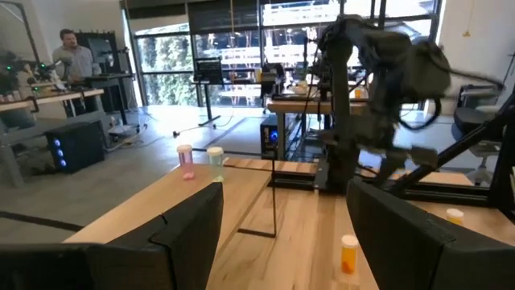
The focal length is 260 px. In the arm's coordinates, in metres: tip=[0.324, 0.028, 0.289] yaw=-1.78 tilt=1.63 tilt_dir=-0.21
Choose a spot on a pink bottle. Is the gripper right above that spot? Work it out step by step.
Pink bottle: at (190, 176)
Spot straight below the gripper: below the image
Gap right in the image ~ -0.146 m
Gap up in the image ~ 0.352 m
Image right, in the arm's axes = (cos(yaw), sin(yaw)) = (cos(-1.78), sin(-1.78)) = (-0.208, -0.978)
Image up, in the arm's axes = (-sin(yaw), cos(yaw)) = (0.978, -0.208)
Move = gap right * image right + gap up * image up = -0.146 * (-0.208, -0.978) + 0.352 * (0.978, -0.208) = (0.375, 0.070) m
New position = tip + move = (0.324, 0.028) + (0.375, 0.070) = (0.699, 0.098) m
Distance to move = sqrt(0.375**2 + 0.070**2) = 0.381 m
Lined up (within 0.02 m)? 0.381 >= 0.02, so no
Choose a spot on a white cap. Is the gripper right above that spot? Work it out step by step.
White cap: at (348, 238)
Spot straight below the gripper: below the image
Gap right in the image ~ 0.134 m
Gap up in the image ~ 0.281 m
Image right, in the arm's axes = (cos(yaw), sin(yaw)) = (cos(-1.78), sin(-1.78)) = (-0.208, -0.978)
Image up, in the arm's axes = (-sin(yaw), cos(yaw)) = (0.978, -0.208)
Move = gap right * image right + gap up * image up = 0.134 * (-0.208, -0.978) + 0.281 * (0.978, -0.208) = (0.247, -0.190) m
New position = tip + move = (0.324, 0.028) + (0.247, -0.190) = (0.571, -0.162) m
Distance to move = sqrt(0.247**2 + (-0.190)**2) = 0.312 m
Lined up (within 0.02 m)? 0.312 >= 0.02, so no
